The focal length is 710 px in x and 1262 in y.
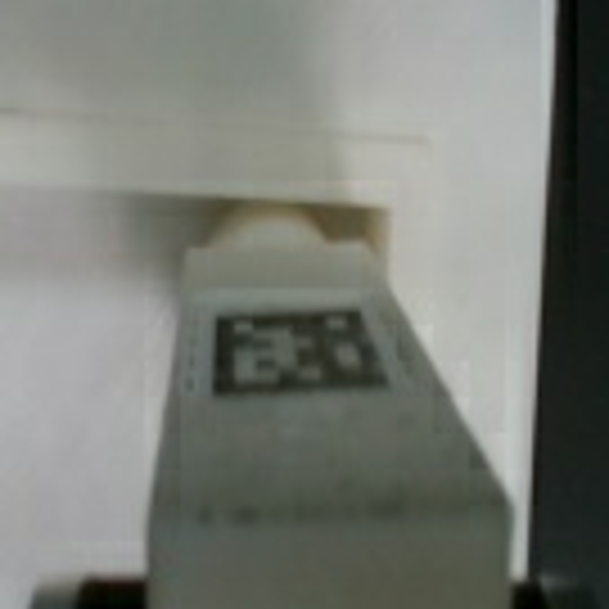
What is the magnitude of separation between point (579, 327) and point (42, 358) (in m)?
0.11

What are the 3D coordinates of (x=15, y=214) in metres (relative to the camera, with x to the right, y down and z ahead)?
(-0.057, -0.010, 0.137)

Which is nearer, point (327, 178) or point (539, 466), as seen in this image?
point (327, 178)

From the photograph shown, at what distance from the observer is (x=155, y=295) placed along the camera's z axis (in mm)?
142

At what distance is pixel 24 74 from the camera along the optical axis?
0.363 ft

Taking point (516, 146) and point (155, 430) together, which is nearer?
point (516, 146)

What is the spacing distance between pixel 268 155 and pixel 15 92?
41mm

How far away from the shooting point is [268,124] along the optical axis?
116 millimetres

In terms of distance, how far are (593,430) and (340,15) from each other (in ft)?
0.27

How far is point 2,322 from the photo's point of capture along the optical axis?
13.9cm

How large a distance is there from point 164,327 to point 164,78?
0.04 meters

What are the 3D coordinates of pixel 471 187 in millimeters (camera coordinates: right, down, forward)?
(28, -11, 122)

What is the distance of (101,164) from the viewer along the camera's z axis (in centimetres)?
11.4

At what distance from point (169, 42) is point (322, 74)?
0.083 feet

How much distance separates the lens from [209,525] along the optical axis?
0.06 meters

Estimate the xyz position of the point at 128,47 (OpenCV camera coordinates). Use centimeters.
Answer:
(-2.8, -2.3, 11.2)

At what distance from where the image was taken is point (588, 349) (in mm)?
157

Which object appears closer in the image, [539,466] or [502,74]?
[502,74]

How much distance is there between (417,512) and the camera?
2.53 inches

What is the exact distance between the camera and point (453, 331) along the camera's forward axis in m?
0.12

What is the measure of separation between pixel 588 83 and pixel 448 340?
51 millimetres
